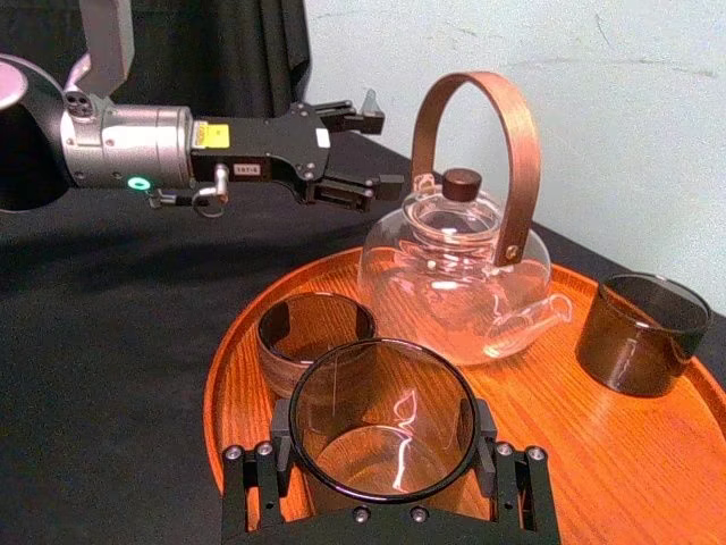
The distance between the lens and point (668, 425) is 28 cm.
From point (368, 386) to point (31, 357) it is 28 cm.
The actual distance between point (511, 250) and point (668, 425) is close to 15 cm.
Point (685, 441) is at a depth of 27 cm.
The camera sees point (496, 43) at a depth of 53 cm.
